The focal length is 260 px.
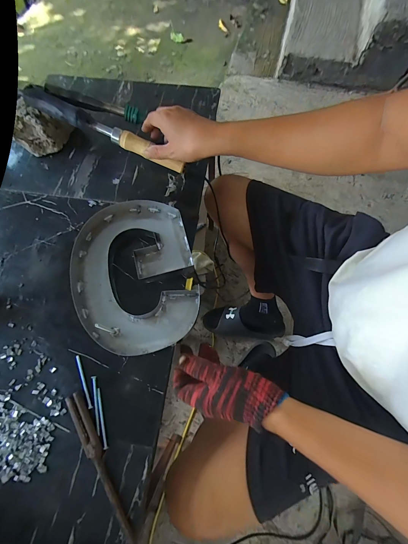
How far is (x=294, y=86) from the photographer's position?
4.840 ft

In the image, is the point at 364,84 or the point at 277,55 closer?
the point at 364,84

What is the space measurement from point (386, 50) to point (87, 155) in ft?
5.162

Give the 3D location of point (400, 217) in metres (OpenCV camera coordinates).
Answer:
(0.858, -0.239, 1.138)

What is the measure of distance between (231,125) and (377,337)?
35.1 centimetres

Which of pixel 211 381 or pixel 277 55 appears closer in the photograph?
pixel 211 381

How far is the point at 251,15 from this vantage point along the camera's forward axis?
180.3 centimetres

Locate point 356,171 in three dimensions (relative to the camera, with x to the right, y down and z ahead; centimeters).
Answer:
(22.3, -14.7, 38.1)

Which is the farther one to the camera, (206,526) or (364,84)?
(364,84)

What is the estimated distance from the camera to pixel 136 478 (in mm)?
337

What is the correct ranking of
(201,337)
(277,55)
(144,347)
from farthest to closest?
(277,55)
(201,337)
(144,347)

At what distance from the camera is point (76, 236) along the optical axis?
45.8 cm

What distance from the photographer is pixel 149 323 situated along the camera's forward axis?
40.9cm

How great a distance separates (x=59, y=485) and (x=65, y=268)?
0.301m

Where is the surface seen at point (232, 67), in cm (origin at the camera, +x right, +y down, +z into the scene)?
(18.3, -130.5, 166.5)

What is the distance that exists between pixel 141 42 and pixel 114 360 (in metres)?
2.322

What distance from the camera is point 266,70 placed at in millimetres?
1695

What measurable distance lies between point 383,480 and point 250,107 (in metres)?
1.590

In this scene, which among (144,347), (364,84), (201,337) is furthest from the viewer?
(364,84)

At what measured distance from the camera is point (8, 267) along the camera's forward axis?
442mm

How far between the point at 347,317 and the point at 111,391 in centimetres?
35.2

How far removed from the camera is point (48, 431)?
356 mm

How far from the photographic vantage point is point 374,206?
1.164 m
